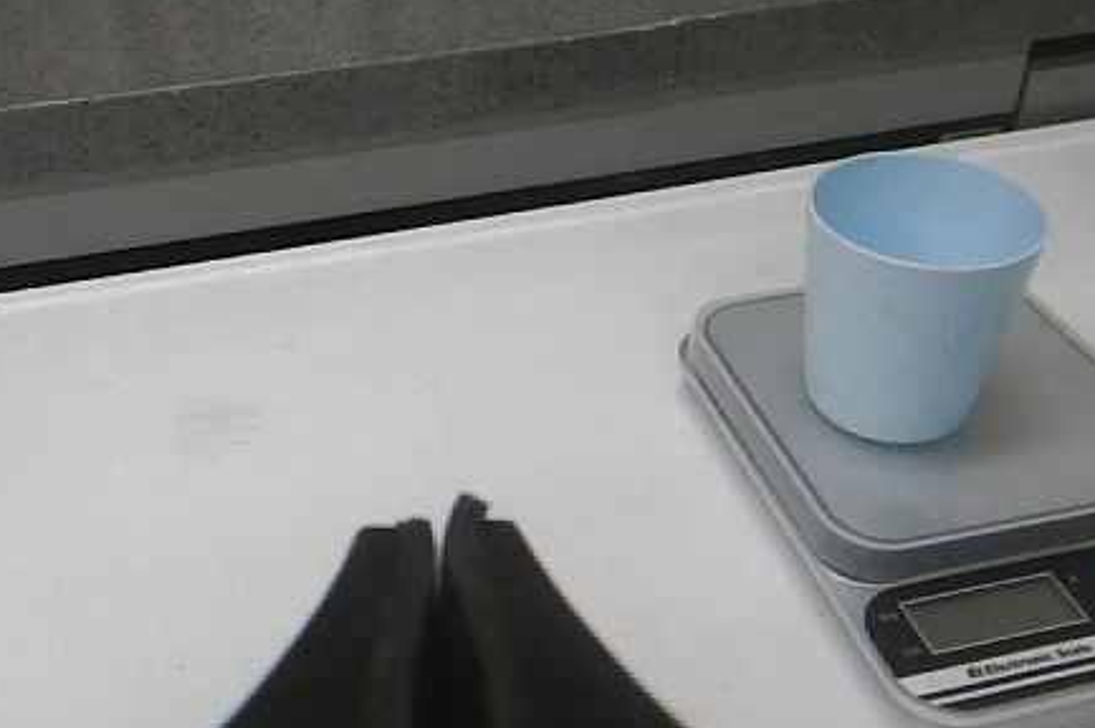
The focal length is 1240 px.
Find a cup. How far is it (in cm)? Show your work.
Pixel: (924, 241)
Edge pixels: (842, 429), (951, 159)
Size in pixels = √((951 - 842)² + (429 - 159)²) = 291 px
Actual size ≈ 10.2 cm
Depth = focal length · actual size / size in pixels = 1240 · 10.2 / 291 = 43.5 cm
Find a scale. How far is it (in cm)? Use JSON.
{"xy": [1035, 562], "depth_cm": 41.7}
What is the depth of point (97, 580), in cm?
45.4
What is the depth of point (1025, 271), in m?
0.40
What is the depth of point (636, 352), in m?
0.55
